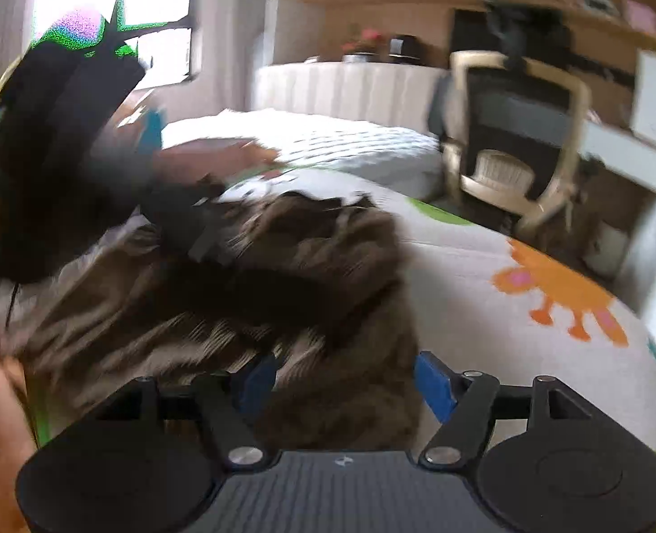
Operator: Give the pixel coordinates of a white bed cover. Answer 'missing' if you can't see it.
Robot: <496, 253>
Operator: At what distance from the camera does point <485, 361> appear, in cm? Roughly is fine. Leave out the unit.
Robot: 26
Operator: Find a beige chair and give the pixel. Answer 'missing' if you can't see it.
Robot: <514, 163>
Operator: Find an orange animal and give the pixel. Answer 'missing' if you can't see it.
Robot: <560, 289>
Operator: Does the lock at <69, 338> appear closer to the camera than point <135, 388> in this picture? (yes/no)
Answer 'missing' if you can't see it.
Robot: missing
